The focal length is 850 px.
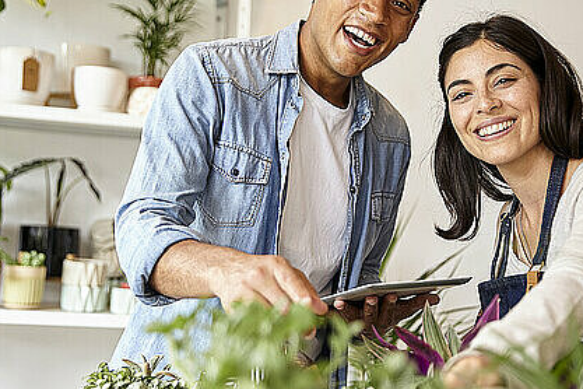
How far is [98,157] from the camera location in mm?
2390

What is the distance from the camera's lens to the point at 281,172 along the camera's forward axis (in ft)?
5.08

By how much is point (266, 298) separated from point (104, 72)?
4.47 ft

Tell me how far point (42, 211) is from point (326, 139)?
1022 millimetres

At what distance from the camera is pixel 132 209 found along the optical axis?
1278 mm

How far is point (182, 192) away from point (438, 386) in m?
0.87

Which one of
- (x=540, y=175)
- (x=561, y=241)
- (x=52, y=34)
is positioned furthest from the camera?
(x=52, y=34)

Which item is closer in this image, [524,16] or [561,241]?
[561,241]

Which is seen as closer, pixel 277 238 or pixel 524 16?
pixel 277 238

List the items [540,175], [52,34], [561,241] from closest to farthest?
[561,241], [540,175], [52,34]

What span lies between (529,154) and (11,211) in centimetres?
145

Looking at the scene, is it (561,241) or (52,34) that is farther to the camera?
(52,34)

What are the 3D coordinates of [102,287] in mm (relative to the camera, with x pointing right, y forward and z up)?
(-463, 2110, -228)

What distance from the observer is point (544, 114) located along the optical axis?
4.56ft

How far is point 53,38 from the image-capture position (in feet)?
7.78

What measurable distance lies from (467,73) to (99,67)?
1.03 m

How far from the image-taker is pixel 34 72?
2.08 m

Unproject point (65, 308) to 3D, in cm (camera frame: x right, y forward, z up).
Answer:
(-55, 210, -28)

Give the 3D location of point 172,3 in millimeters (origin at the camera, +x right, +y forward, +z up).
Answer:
(-328, 2349, 527)

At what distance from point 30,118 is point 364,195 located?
878 millimetres

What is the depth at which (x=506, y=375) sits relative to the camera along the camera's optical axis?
606 millimetres

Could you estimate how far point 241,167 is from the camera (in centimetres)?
152

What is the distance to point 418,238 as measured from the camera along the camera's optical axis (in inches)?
104
